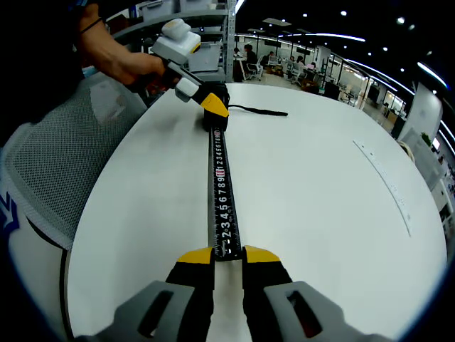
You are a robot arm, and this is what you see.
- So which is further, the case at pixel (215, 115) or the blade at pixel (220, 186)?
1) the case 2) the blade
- 1
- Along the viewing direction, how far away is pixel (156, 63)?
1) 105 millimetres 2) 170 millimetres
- 2
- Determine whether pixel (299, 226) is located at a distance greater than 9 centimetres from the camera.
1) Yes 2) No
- 1
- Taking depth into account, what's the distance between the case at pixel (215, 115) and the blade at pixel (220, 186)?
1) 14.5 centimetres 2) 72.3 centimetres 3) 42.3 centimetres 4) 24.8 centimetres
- 1
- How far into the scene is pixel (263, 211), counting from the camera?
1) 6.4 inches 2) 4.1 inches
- 1
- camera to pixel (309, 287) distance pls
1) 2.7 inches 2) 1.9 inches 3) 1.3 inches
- 2
